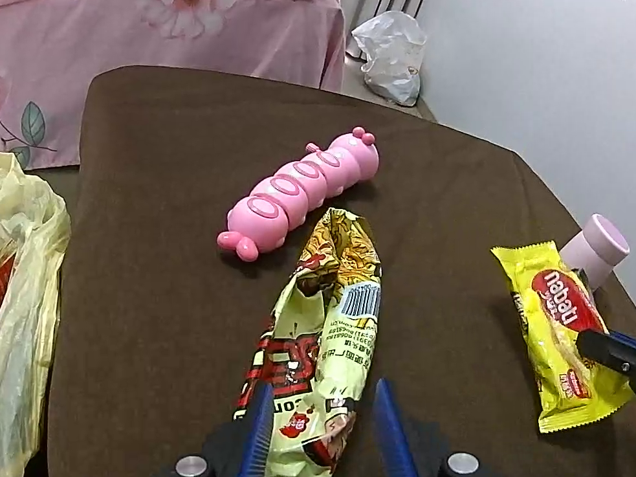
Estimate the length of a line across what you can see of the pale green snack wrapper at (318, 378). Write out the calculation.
True size ≈ 4.2 cm
Edge pixels: (254, 356), (361, 393)
Apparent size = √((361 - 254)² + (393 - 356)²) = 113 px
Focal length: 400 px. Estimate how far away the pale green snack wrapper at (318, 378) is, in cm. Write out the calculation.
Depth = focal length × true size / apparent size = 400 × 4.2 / 113 = 14.9 cm
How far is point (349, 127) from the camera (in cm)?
34.6
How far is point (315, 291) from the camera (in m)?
0.168
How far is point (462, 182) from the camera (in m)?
0.362
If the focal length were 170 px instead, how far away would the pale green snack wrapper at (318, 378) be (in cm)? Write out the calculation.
Depth = focal length × true size / apparent size = 170 × 4.2 / 113 = 6.3 cm
